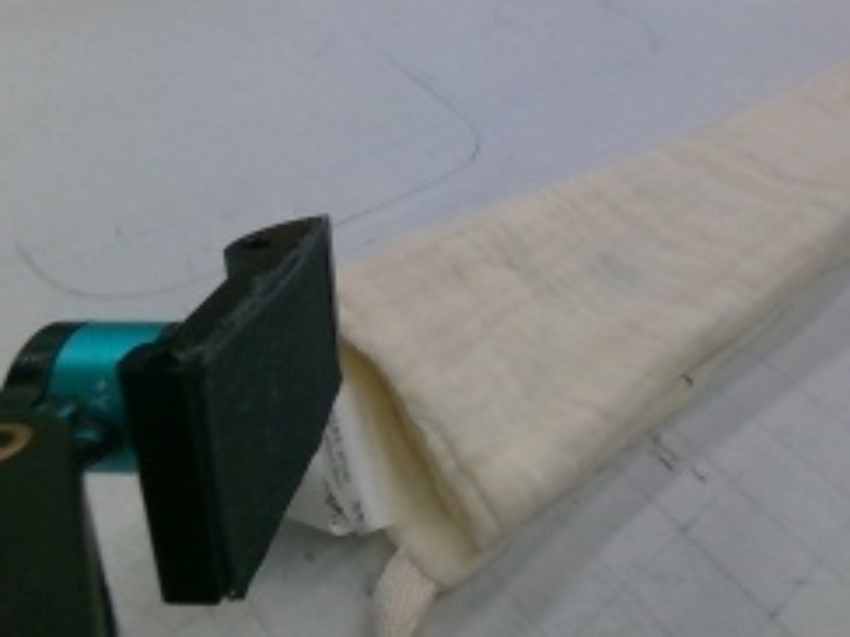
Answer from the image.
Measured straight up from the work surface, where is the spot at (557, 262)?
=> 17 mm
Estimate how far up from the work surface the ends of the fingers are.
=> 76 mm
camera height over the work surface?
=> 152 mm
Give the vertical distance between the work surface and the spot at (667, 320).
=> 20 mm
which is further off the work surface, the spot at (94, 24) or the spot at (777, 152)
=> the spot at (777, 152)
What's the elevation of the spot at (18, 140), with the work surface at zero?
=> 0 mm
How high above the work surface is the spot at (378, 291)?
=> 28 mm
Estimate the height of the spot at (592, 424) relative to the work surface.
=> 17 mm
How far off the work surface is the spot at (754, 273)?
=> 22 mm
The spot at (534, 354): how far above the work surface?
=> 17 mm
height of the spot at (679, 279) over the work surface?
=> 20 mm
